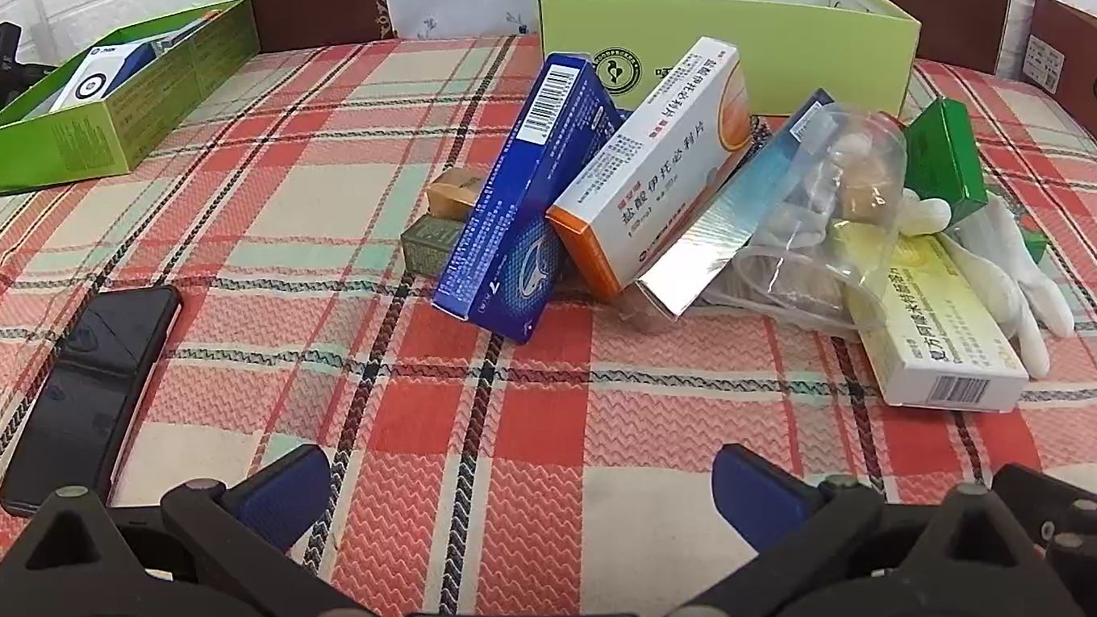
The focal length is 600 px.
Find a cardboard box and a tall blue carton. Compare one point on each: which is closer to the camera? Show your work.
Cardboard box: pixel (939, 352), depth ≈ 18.5 cm
Tall blue carton: pixel (495, 283), depth ≈ 21.8 cm
Depths: 18.5 < 21.8
Closer to the camera: cardboard box
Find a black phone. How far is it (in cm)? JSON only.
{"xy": [78, 421], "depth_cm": 22.5}
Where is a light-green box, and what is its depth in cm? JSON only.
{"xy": [809, 28], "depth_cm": 32.2}
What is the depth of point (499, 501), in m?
0.20
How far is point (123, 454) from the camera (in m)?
0.22
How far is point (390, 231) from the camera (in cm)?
32.2
